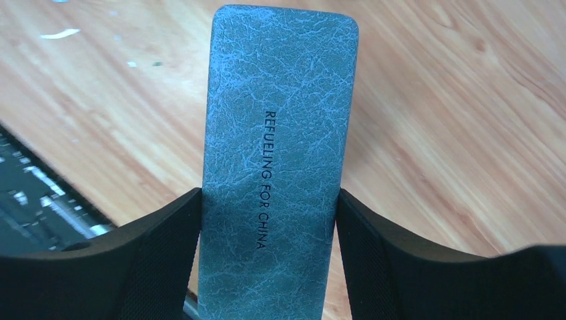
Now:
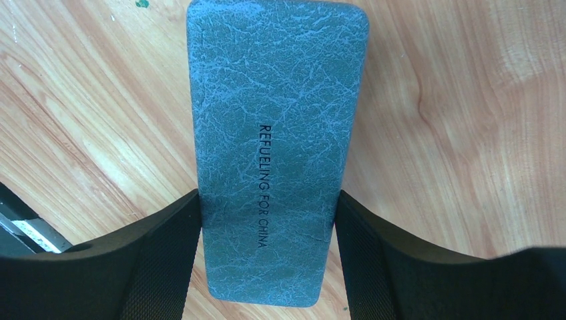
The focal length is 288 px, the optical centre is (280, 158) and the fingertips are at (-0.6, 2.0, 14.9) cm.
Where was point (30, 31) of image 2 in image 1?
[105, 94]
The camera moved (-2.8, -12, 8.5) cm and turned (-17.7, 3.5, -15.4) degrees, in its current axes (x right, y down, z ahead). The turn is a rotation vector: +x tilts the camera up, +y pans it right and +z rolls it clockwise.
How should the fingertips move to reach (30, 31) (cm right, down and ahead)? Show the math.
In image 1: (105, 94)
Lens distortion: small
With the camera's turn undone = (105, 94) rotated by (17.7, -3.5, 15.4) degrees = (90, -74)
Parallax in y = -74 - 31 = -105 px
Pixels from centre = -74 - 158 = -232 px
Depth = (focal length * move down - pixels from centre * move ahead) / parallax = (288 * (-12) - (-232) * 8.5) / (-105) = (-3456 - (-1972)) / (-105) = -1484 / (-105) = 14.1 cm
Right of the camera ≈ -12.4 cm
Down from the camera ≈ -6.4 cm
From the fingertips = (right, down, depth) - fingertips = (-12.4, -6.4, 14.1) - (-0.6, 2.0, 14.9) = (-11.8, -8.4, -0.8) cm
Would closing now pinch that exact spot? no
